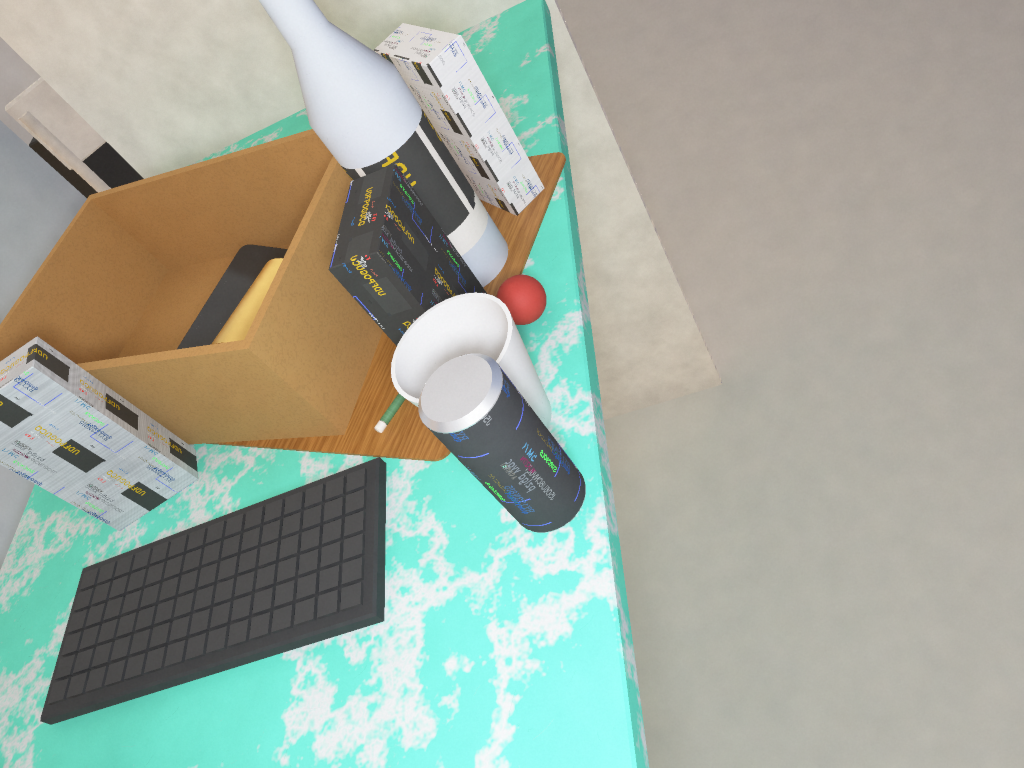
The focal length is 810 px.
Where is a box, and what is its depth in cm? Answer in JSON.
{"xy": [464, 114], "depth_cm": 65.7}
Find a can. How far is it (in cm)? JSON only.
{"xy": [502, 442], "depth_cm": 45.1}
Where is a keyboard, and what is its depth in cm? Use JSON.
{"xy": [226, 593], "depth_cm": 60.2}
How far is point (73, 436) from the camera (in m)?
0.649
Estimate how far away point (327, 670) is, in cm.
54.3
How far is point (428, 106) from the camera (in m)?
0.684
